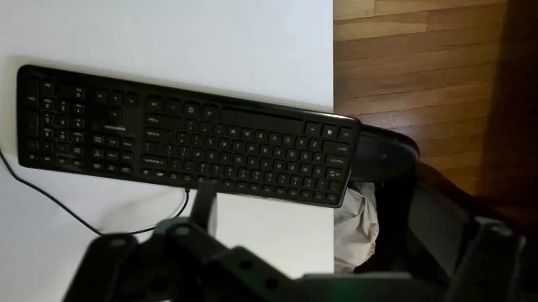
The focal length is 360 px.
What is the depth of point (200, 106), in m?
0.476
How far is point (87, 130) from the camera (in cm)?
47.5
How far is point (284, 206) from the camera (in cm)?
55.2
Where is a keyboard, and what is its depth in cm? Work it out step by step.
Location: (106, 127)
Edge pixels: (16, 114), (350, 166)
Apparent size = sqrt((350 - 16)^2 + (166 - 114)^2) = 338 px
Physical size ≈ 44.9 cm
Distance = focal length * physical size / apparent size = 360 * 44.9 / 338 = 47.8 cm
